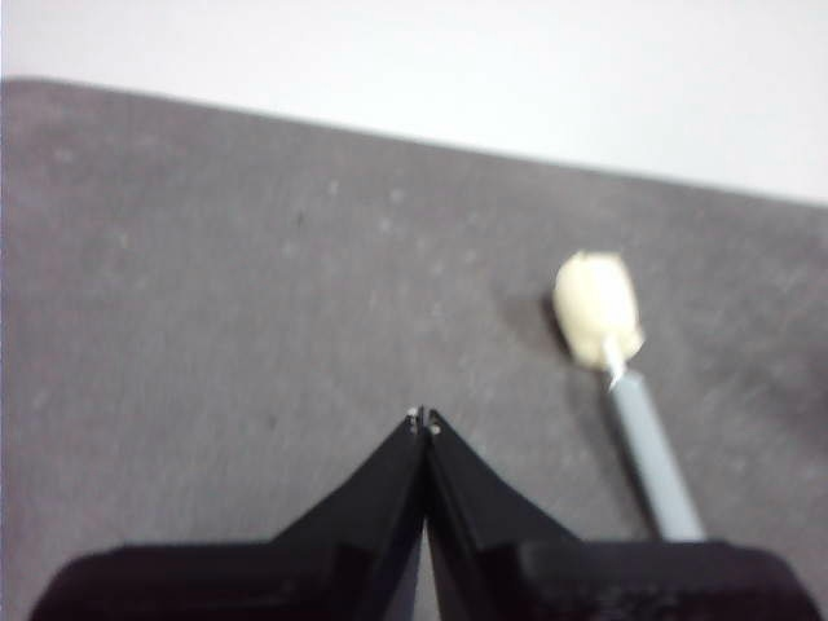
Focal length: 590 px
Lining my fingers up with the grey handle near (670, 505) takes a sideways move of 12.6 cm to the right.
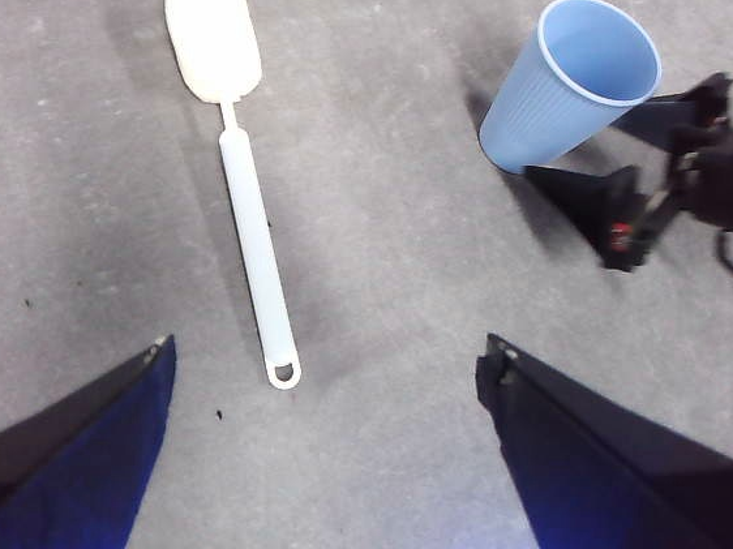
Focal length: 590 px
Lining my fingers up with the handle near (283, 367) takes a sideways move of 2.8 cm to the left.
